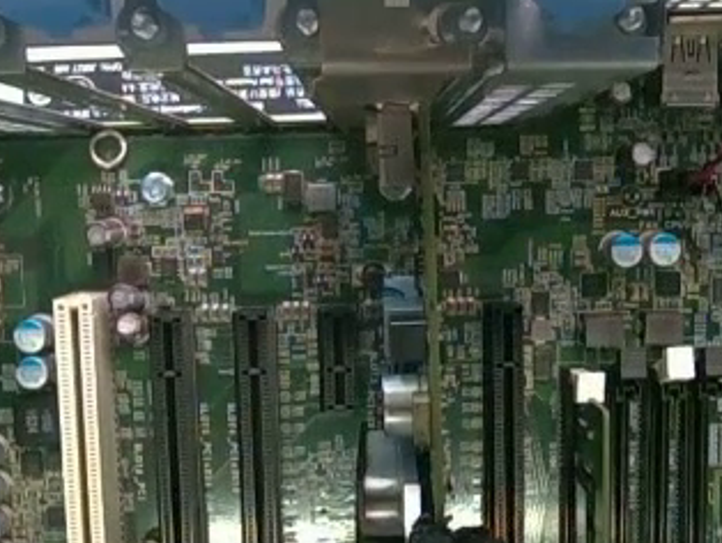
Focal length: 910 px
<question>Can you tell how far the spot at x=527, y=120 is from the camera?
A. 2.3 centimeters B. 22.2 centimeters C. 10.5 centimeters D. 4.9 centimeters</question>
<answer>B.</answer>
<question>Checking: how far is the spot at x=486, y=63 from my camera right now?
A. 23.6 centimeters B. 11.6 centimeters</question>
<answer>B.</answer>
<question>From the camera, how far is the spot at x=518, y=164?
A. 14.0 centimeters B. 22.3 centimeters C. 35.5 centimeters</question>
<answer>B.</answer>
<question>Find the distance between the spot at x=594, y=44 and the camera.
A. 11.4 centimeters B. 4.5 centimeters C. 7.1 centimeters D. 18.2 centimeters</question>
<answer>A.</answer>
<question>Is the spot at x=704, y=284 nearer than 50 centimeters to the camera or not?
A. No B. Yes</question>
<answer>B.</answer>
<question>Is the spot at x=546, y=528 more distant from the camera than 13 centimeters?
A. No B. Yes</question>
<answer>B.</answer>
